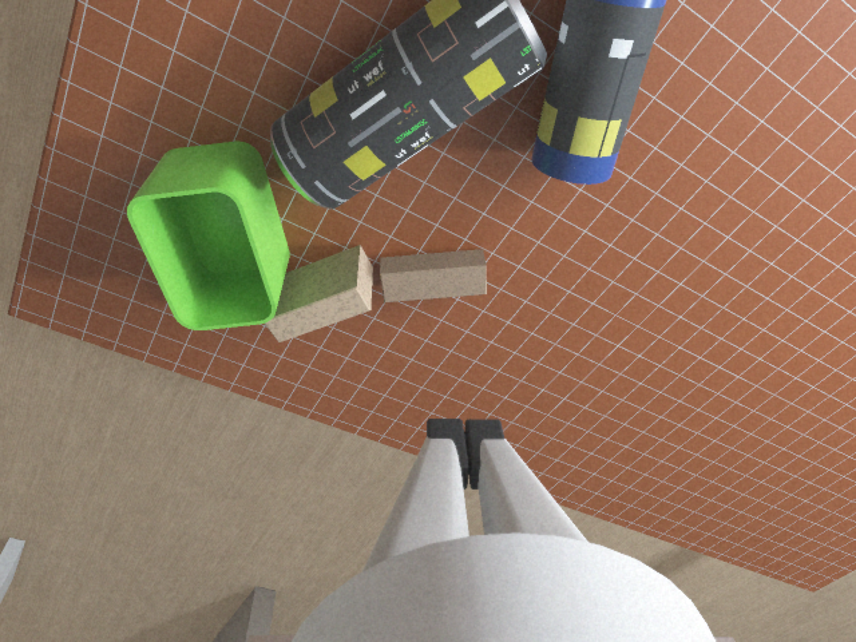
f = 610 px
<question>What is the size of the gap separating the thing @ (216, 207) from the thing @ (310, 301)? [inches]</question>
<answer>0.2 inches</answer>
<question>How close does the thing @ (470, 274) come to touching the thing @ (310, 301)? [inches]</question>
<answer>0.2 inches</answer>
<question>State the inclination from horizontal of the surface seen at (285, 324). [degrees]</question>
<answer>0 degrees</answer>
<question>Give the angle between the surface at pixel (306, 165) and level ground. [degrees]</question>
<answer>16 degrees</answer>
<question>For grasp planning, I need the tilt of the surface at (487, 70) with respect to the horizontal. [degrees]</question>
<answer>12 degrees</answer>
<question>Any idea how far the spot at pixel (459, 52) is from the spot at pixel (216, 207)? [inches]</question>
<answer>6.9 inches</answer>
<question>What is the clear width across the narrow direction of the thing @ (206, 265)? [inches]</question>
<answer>2.1 inches</answer>
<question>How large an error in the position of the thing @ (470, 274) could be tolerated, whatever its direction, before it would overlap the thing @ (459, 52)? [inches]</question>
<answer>2.2 inches</answer>
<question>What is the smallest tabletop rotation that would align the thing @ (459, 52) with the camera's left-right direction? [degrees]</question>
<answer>35 degrees</answer>
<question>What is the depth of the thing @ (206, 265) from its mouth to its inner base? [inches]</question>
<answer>2.1 inches</answer>
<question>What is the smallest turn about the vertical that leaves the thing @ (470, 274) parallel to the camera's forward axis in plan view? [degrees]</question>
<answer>89 degrees</answer>
